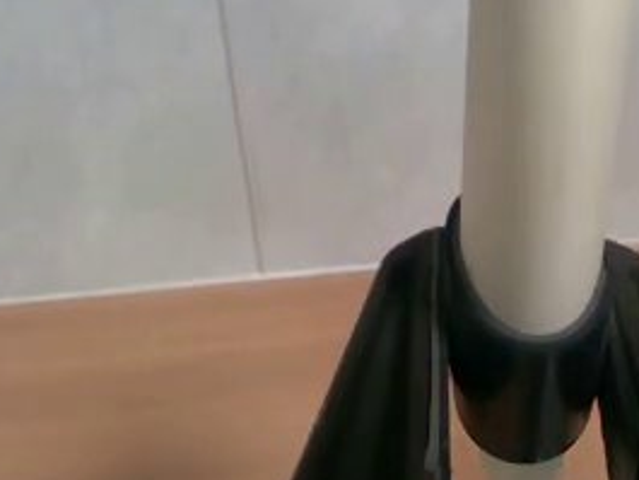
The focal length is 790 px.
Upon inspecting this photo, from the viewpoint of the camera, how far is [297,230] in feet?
2.353

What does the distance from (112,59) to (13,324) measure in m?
0.228

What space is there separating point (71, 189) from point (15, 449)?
0.704ft

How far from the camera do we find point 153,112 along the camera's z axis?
642 millimetres

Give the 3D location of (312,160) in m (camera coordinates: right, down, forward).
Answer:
(-0.003, -0.065, 0.676)

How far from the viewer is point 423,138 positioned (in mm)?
666

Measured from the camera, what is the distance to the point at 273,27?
23.89 inches

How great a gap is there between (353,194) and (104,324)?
0.230 m

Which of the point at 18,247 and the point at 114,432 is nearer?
the point at 114,432

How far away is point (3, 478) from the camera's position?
0.549 m

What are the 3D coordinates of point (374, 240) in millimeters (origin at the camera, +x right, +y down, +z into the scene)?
(52, 1, 721)

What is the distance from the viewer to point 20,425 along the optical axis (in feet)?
1.920

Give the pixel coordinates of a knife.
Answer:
(536,121)

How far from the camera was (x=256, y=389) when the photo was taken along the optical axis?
0.601 m

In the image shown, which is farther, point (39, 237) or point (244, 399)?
point (39, 237)

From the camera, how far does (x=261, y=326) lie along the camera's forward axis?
0.657 m

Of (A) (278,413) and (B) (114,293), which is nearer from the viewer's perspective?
(A) (278,413)

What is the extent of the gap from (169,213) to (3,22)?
18.6cm
